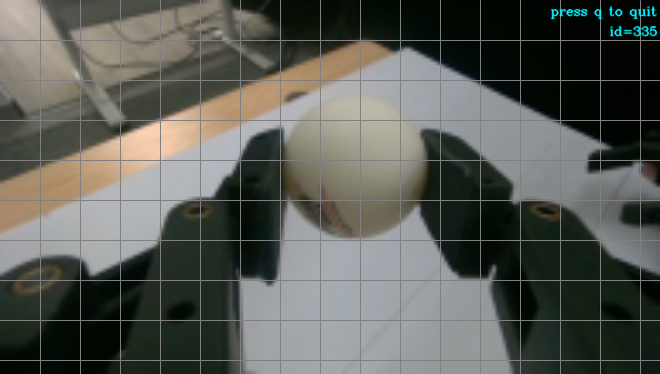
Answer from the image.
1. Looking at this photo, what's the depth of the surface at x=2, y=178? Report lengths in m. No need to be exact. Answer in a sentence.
The surface at x=2, y=178 lies at roughly 1.2 metres from the camera.
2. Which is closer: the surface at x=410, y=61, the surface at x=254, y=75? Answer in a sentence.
Of the surface at x=410, y=61 and the surface at x=254, y=75, the lower depth value goes to the surface at x=410, y=61.
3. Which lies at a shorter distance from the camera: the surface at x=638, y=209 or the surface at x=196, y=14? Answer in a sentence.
Of the surface at x=638, y=209 and the surface at x=196, y=14, the camera is closer to the surface at x=638, y=209.
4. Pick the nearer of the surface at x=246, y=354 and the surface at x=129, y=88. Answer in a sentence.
The surface at x=246, y=354 and the surface at x=129, y=88 differ in depth, and the closer of them is the surface at x=246, y=354.
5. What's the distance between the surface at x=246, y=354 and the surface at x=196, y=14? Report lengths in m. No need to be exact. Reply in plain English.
Straight-line distance, the surface at x=246, y=354 to the surface at x=196, y=14: 2.5 metres.
